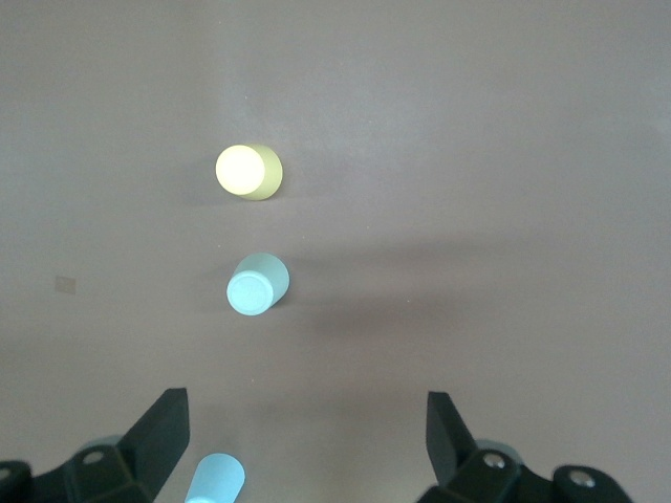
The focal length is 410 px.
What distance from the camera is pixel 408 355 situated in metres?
0.584

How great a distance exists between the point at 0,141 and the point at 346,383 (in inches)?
23.08

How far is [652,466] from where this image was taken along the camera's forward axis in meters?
0.600

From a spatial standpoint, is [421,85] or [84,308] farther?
[84,308]

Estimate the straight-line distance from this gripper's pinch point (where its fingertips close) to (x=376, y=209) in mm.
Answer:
411

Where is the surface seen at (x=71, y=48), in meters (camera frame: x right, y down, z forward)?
(-0.351, -0.270, 0.529)

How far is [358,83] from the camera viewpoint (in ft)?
1.728

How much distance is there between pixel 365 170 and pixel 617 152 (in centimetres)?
33.3

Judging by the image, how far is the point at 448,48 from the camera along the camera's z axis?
1.696 feet

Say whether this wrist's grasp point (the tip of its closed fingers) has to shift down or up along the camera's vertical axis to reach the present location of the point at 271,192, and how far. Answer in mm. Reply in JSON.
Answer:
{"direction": "up", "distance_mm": 140}

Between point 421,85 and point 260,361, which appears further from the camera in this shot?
point 260,361

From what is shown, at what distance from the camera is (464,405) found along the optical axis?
0.594 metres

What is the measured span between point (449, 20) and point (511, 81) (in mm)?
111

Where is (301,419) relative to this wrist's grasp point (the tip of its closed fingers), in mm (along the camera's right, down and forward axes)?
(-44, 189, 441)

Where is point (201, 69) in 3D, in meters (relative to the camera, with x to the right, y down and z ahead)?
(-0.179, -0.241, 0.529)

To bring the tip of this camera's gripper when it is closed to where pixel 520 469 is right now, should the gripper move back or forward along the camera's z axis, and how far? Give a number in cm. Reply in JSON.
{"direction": "back", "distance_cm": 6.1}

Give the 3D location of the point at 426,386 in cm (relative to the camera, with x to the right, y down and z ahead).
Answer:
(12.8, 19.4, 59.1)

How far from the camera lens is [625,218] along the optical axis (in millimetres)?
544

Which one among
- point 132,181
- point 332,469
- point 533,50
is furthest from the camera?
point 332,469

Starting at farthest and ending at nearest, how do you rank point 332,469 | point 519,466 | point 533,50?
point 332,469 → point 533,50 → point 519,466

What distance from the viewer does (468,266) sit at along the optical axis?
22.09 inches

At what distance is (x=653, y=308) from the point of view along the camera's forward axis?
563 millimetres

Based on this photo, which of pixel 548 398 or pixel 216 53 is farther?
pixel 548 398

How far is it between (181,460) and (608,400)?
0.645 meters

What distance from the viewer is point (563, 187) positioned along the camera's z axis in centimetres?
54.0

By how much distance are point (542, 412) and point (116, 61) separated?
2.527 feet

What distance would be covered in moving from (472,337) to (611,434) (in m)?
0.260
